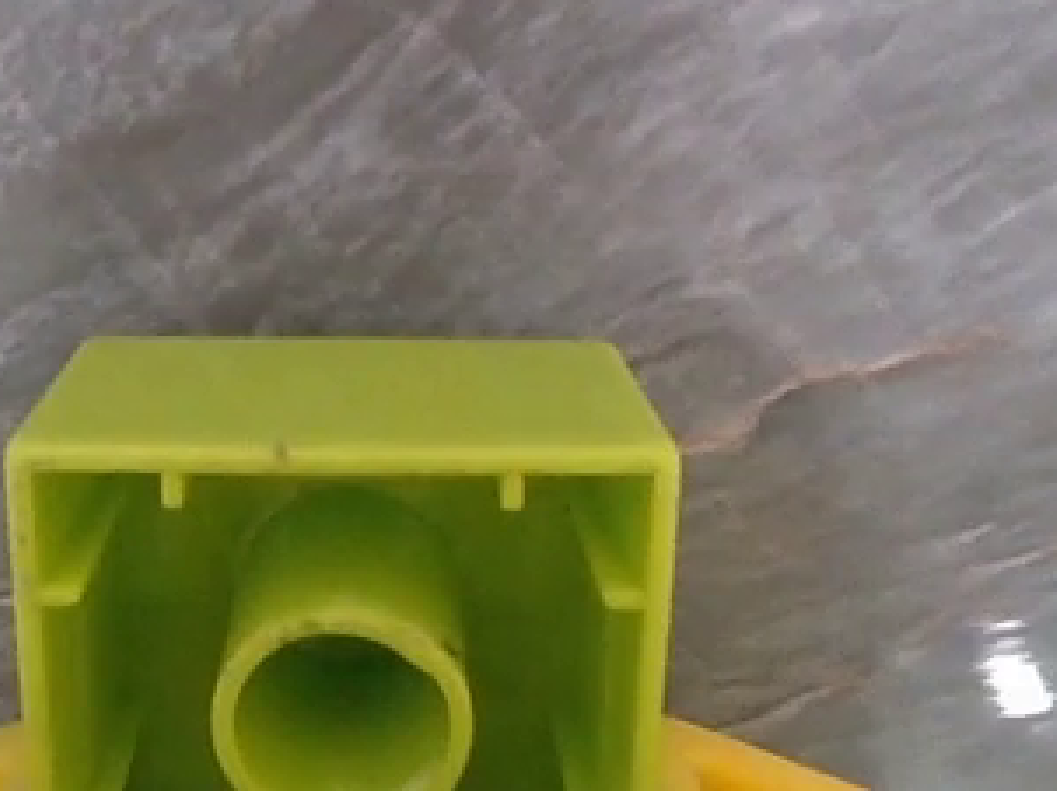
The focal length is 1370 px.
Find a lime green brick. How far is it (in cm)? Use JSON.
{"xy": [344, 586], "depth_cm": 7.0}
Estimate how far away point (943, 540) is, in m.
0.09
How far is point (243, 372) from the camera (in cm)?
8.0
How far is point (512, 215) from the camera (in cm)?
8.6
